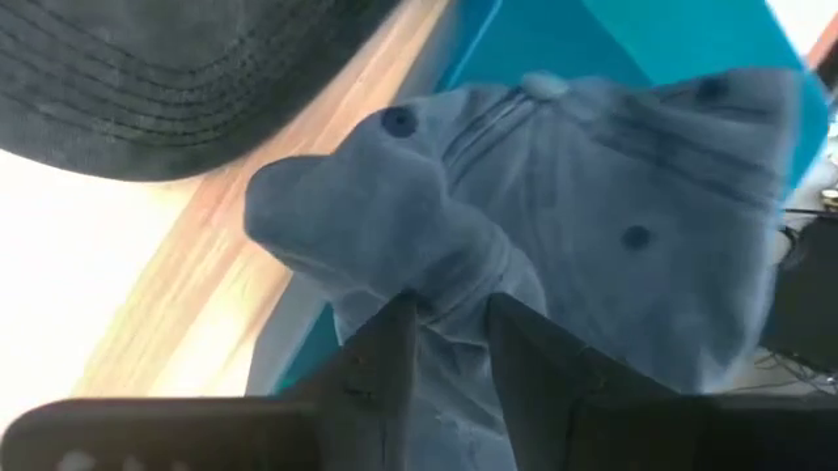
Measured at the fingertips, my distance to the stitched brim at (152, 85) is 10.8 cm.
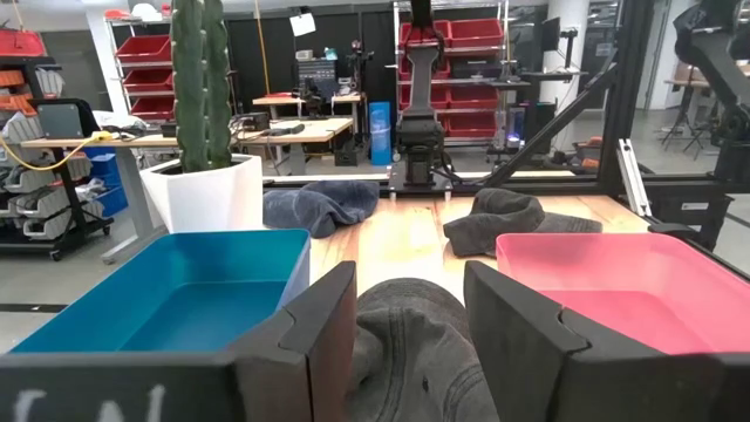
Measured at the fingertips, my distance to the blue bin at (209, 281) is 43.7 cm.
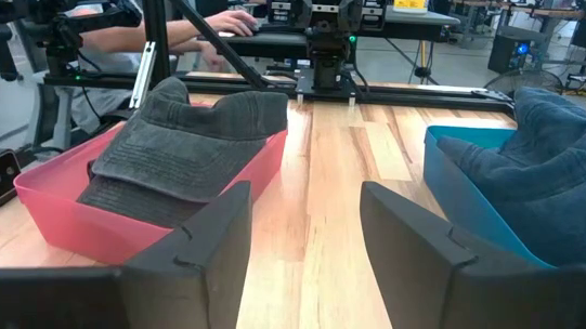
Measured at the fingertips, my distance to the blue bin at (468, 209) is 28.2 cm.
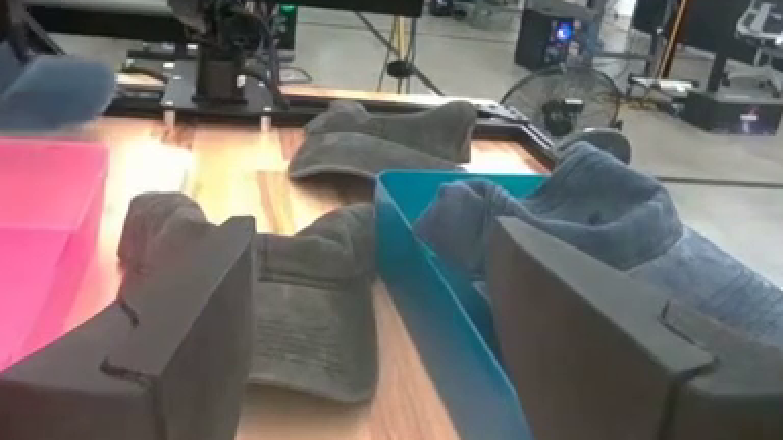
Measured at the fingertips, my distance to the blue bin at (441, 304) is 25.9 cm.
